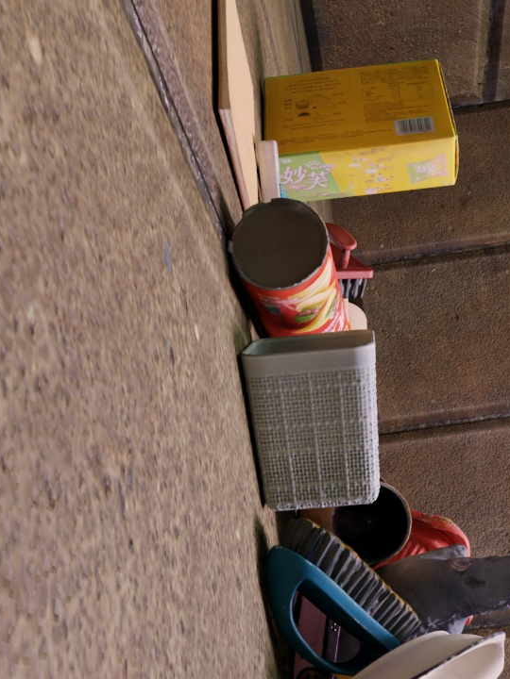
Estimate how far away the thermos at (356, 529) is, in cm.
70.9
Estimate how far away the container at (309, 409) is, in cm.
60.9
